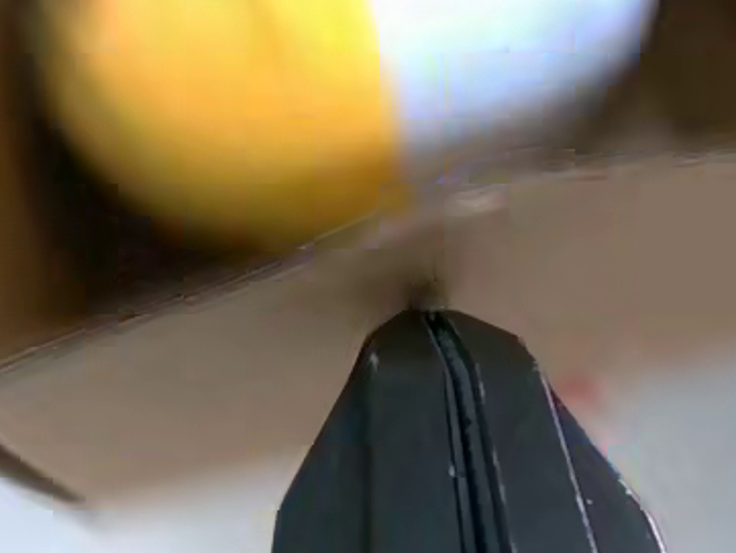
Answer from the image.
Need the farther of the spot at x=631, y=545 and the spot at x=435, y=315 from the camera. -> Farther: the spot at x=435, y=315
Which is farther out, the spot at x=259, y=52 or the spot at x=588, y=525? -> The spot at x=259, y=52, by depth.
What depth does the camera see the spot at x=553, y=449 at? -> 6.5 cm.
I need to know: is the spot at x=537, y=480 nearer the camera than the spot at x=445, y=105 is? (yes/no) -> Yes
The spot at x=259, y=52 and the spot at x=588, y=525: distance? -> About 7.6 cm.
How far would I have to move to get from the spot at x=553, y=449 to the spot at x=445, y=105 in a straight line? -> I get 6.1 cm.
